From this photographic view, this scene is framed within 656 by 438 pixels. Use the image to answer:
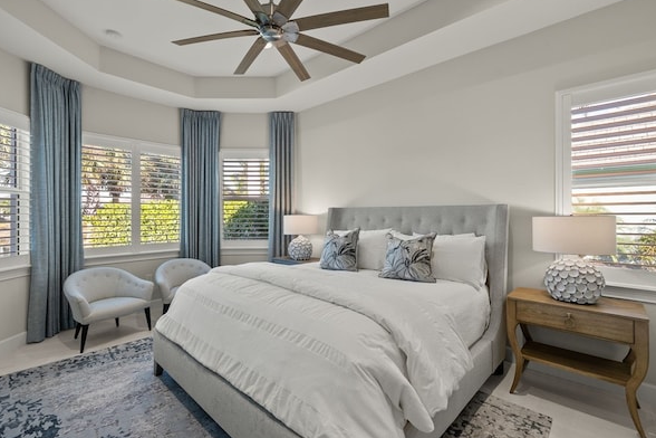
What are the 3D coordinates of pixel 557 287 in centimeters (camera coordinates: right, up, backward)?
(165, -49, -231)

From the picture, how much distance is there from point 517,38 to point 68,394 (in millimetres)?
4654

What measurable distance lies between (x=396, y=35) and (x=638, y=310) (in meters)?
2.87

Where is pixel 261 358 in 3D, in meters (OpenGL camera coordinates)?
(-0.35, -0.73, -1.69)

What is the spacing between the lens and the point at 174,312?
251 centimetres

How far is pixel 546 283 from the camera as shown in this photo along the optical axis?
241 cm

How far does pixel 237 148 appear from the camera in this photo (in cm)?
506

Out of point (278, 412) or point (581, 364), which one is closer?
point (278, 412)

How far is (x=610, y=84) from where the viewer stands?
2.44 m

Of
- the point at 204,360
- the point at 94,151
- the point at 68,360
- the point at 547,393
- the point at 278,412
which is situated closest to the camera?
the point at 278,412

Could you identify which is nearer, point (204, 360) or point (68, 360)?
point (204, 360)

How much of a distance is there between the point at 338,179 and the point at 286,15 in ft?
8.37

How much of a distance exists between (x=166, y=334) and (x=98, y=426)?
2.09 ft

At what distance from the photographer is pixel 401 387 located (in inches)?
55.7

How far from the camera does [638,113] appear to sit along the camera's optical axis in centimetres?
236

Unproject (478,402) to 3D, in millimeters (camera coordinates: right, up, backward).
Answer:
(1066, -1304, -2284)

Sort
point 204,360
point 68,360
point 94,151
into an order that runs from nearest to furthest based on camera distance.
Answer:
point 204,360
point 68,360
point 94,151

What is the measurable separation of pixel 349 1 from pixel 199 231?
3.58 m

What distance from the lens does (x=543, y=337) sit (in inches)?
108

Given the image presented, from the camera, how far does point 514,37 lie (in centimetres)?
289

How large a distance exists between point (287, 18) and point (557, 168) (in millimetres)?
2395

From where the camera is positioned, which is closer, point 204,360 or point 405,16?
point 204,360

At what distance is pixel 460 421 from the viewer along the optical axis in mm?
2070
